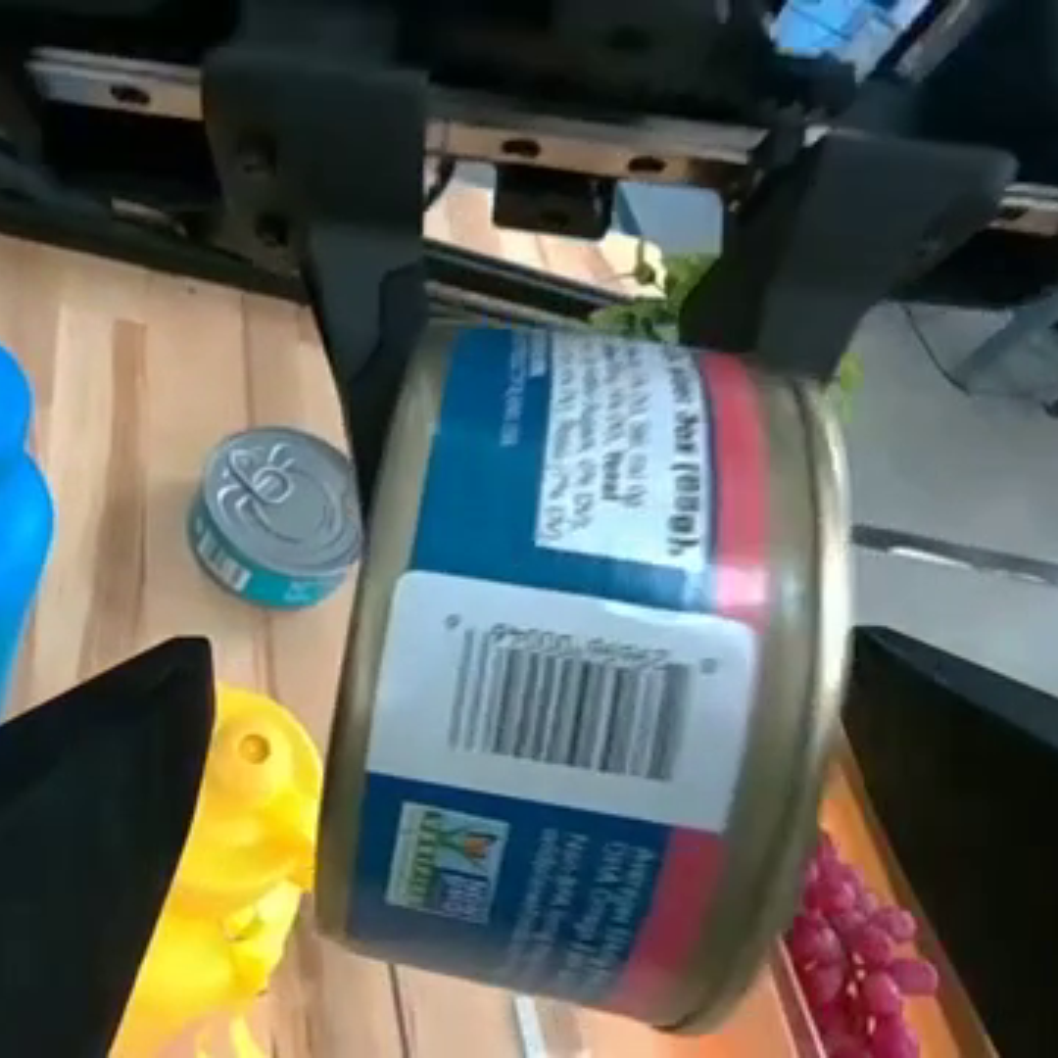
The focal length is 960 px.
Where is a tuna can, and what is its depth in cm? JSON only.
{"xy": [592, 680], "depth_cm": 8.4}
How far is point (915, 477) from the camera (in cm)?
267.1
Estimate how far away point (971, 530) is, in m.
2.641
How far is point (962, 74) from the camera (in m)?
0.142
